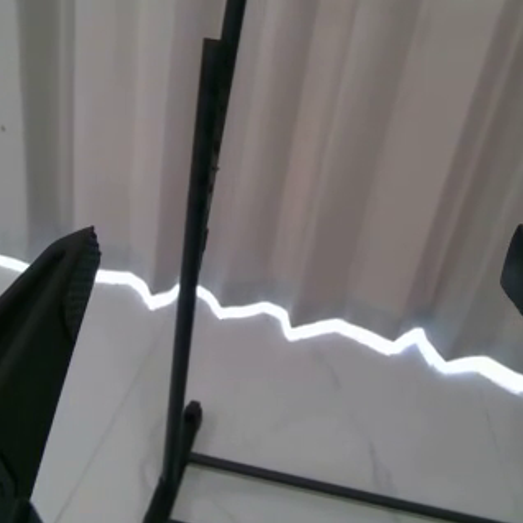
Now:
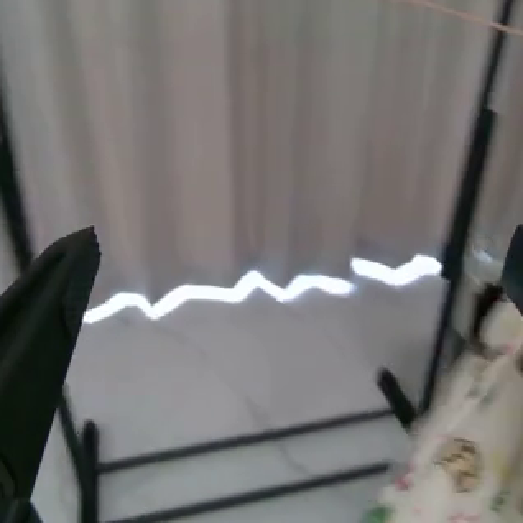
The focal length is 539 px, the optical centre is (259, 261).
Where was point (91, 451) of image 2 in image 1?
[189, 435]
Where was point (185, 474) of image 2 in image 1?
[274, 502]
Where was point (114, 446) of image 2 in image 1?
[212, 441]
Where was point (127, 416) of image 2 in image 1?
[238, 417]
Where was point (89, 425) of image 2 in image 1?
[195, 407]
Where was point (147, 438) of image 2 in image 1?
[245, 444]
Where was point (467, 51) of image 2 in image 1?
out of view
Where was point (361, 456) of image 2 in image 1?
out of view
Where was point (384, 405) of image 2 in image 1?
out of view
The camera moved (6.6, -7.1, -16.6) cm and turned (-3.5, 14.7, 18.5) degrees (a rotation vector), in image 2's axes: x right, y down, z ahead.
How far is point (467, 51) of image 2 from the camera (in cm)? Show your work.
Match in image 1: out of view, so can't triangulate
Depth ≈ 118.6 cm
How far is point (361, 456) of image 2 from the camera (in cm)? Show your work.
Match in image 1: out of view, so can't triangulate
Depth ≈ 118.8 cm
